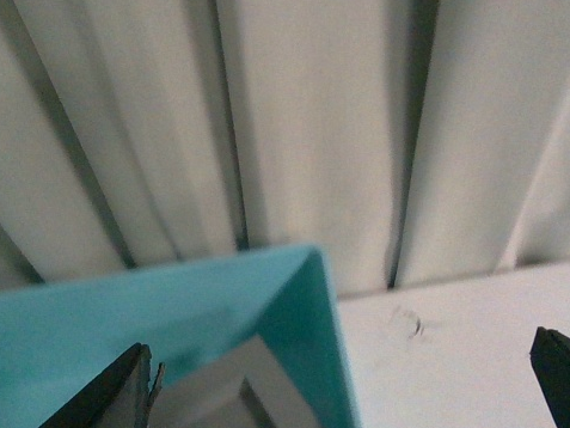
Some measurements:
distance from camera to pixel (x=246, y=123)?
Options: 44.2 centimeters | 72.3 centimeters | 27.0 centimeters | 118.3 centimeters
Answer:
27.0 centimeters
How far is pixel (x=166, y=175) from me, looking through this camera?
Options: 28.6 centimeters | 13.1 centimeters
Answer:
28.6 centimeters
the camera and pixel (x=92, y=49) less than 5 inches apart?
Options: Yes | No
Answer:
No
